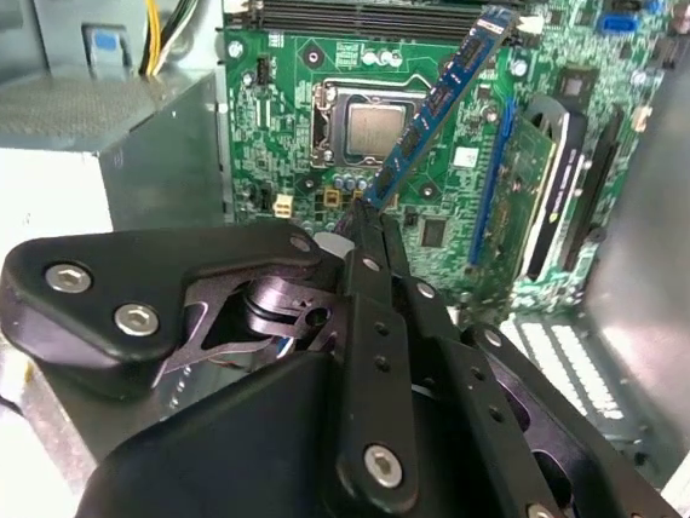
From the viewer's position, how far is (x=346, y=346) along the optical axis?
86mm

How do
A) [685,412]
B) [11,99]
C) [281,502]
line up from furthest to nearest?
[685,412] > [11,99] > [281,502]

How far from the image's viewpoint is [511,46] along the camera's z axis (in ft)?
0.854

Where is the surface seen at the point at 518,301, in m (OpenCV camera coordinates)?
(0.125, 0.031, 0.349)

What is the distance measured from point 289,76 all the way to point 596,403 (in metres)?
0.258

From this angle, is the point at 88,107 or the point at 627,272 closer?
the point at 88,107

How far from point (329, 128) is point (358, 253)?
17.0 cm

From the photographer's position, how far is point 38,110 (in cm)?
19.1

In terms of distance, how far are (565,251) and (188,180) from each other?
237mm

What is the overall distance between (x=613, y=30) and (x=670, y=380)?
188 millimetres

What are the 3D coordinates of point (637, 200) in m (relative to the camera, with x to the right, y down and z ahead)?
(0.176, -0.035, 0.290)

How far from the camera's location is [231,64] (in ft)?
0.880

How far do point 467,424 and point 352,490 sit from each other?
31 millimetres

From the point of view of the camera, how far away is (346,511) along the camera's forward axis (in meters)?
0.061

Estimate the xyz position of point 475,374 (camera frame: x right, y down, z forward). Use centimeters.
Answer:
(2.7, 2.4, 9.9)

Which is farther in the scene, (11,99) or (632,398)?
(632,398)

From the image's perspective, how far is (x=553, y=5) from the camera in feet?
0.823

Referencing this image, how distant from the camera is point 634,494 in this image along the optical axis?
0.289 feet

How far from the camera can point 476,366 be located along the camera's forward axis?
10.0 cm

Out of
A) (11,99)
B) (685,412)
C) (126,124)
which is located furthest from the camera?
(685,412)

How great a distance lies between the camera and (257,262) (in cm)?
10.4

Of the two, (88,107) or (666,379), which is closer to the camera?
(88,107)

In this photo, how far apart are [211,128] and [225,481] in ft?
0.837
